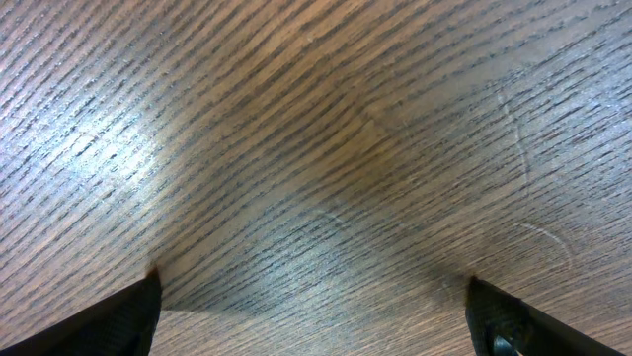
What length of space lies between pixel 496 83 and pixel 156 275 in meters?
0.103

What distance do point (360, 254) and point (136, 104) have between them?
0.069m

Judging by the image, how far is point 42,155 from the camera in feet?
0.257

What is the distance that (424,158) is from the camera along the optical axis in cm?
7.8

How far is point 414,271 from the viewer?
0.305ft

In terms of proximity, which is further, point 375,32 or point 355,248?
point 355,248

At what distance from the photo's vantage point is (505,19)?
0.066m

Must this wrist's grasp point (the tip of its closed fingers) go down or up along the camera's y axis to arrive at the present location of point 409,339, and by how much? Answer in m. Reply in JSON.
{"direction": "down", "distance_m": 0.019}

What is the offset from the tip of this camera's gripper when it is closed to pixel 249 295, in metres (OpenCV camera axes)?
(-0.019, 0.001, 0.002)

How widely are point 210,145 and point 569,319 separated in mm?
121

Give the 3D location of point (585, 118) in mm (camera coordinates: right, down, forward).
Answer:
(64, -14, 74)

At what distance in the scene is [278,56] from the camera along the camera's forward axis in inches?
2.71

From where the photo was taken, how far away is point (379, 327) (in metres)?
0.103

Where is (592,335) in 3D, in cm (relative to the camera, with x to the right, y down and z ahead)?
(9.1, 5.2, 10.4)

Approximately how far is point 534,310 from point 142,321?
3.85 inches

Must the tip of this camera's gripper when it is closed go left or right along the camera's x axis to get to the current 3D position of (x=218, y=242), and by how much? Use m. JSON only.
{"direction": "left", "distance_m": 0.026}

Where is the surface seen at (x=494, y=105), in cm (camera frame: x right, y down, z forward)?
(4.2, -1.6, 7.3)

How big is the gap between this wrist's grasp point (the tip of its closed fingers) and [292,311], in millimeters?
10

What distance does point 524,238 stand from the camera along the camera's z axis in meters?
0.088

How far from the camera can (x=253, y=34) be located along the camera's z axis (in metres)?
0.067

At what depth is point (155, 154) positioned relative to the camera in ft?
0.256

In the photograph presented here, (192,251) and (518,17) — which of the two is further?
(192,251)

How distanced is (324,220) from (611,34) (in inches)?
2.95
